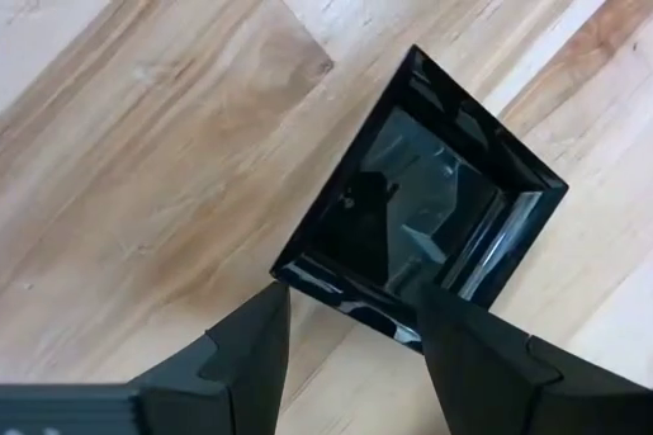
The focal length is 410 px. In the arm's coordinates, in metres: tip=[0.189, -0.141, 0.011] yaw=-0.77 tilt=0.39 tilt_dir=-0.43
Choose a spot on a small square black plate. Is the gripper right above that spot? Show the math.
Small square black plate: at (419, 201)
Where the gripper would land: (361, 303)
Offset right in the image: about 0.019 m
Offset up in the image: about 0.025 m
Image right, in the arm's axes = (cos(yaw), sin(yaw)) = (cos(-0.77), sin(-0.77)) = (0.718, -0.696)
Image up, in the arm's axes = (-sin(yaw), cos(yaw)) = (0.696, 0.718)
Move = offset right * image right + offset up * image up = 0.019 * (0.718, -0.696) + 0.025 * (0.696, 0.718) = (0.031, 0.005) m
New position = tip + move = (0.189, -0.141) + (0.031, 0.005) = (0.220, -0.136) m
Distance to move = sqrt(0.031^2 + 0.005^2) = 0.031 m
Lined up (within 0.02 m)? 0.031 >= 0.02, so no
